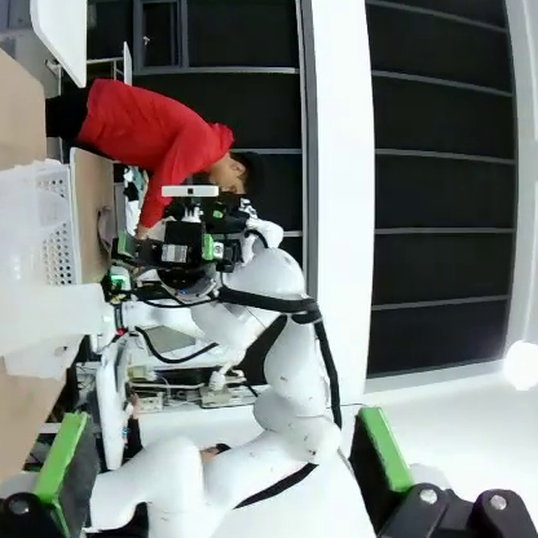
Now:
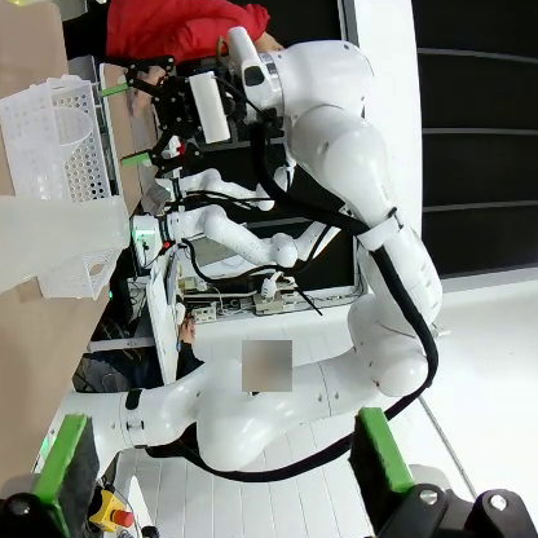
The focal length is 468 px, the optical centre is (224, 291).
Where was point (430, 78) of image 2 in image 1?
[386, 178]
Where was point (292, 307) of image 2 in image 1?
[239, 401]
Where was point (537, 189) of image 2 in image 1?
[487, 285]
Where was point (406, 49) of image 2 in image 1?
[365, 150]
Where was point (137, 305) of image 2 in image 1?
[84, 391]
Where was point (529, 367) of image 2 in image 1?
[478, 460]
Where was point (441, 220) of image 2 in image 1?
[391, 318]
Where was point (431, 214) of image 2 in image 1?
[380, 312]
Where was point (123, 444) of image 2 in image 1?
hidden
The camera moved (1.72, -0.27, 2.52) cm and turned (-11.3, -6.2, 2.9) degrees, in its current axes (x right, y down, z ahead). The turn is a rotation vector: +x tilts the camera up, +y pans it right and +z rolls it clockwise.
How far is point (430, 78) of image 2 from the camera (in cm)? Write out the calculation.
In image 1: (386, 178)
Lens distortion: too large to triangulate
Depth ≈ 404.5 cm
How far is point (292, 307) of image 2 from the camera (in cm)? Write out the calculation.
In image 1: (239, 401)
Lens distortion: small
Corrected for the turn = (239, 401) rotated by (11.3, 6.2, -2.9) degrees = (292, 305)
Parallax in y = 305 - 307 = -2 px, too small to triangulate
Depth ≈ 498.0 cm
